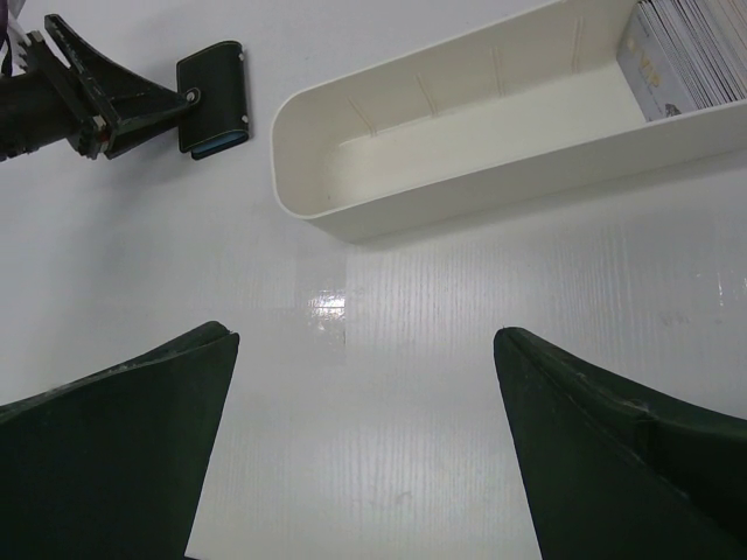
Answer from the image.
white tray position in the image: (467, 175)
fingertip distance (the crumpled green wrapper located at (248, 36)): Not in this picture.
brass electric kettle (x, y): No brass electric kettle in this image.
